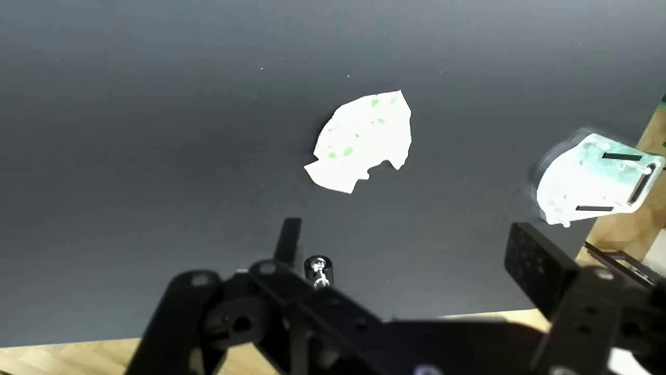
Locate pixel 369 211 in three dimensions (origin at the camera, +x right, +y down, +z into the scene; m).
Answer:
(0.060, 0.039, 0.664)

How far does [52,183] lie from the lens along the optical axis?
0.516 meters

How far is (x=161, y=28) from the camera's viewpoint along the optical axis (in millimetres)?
462

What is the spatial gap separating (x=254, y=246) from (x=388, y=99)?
32.2cm

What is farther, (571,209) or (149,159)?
(571,209)

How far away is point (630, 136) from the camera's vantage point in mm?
731

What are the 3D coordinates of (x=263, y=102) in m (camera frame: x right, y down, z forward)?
(-0.100, -0.121, 0.532)

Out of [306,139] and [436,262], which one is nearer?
[306,139]

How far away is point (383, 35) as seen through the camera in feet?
1.735

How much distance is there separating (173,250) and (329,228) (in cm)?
25.6

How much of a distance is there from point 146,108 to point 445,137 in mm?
449

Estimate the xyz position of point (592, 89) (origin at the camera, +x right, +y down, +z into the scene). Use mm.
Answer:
(444, -172, 658)

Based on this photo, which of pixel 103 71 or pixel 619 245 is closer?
pixel 103 71

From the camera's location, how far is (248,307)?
0.112 m

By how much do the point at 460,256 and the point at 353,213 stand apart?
26.7 centimetres

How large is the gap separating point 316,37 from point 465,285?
1.948ft

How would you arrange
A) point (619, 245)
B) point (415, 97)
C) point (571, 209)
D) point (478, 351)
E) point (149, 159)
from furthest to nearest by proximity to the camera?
1. point (619, 245)
2. point (571, 209)
3. point (415, 97)
4. point (149, 159)
5. point (478, 351)

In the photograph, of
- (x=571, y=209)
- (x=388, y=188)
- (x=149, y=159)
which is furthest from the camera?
(x=571, y=209)

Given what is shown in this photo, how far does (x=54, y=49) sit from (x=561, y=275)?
0.548 meters

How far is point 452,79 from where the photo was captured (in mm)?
586

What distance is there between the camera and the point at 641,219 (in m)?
2.024

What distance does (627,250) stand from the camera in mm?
2111

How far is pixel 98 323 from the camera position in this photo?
639mm
